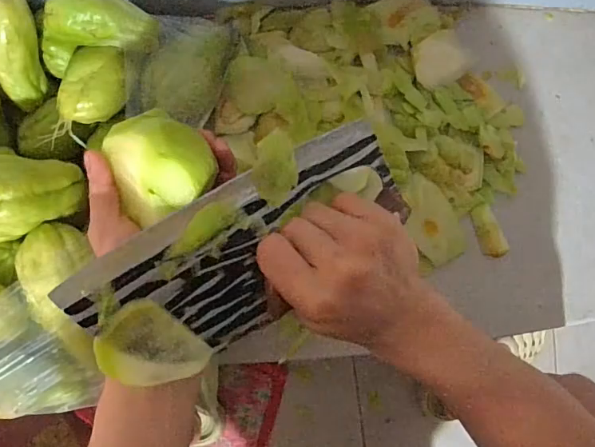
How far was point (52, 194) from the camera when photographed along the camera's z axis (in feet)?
1.222

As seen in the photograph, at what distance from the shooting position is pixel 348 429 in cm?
81.6

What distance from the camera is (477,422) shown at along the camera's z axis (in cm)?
29.5

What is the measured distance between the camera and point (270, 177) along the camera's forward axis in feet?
0.965

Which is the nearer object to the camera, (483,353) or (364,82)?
(483,353)

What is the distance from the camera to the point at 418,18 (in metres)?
0.510

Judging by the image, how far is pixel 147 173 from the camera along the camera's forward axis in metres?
0.267

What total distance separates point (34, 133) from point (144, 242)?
0.255 meters

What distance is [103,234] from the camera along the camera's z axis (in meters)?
0.268

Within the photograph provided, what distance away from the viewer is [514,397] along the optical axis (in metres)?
0.279

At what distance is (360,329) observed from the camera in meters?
0.284

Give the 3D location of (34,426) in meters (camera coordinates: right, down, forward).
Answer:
(-0.359, 0.285, 0.568)

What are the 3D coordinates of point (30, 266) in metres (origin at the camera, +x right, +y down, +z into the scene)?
(-0.223, 0.037, 0.368)

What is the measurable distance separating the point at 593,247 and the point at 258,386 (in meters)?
0.564

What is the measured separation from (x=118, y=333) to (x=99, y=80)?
255 mm

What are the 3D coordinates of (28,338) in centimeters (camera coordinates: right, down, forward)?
(-21.6, 9.4, 34.7)

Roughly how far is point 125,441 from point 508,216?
0.454 m

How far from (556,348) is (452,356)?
677 mm

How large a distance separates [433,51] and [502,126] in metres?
0.115
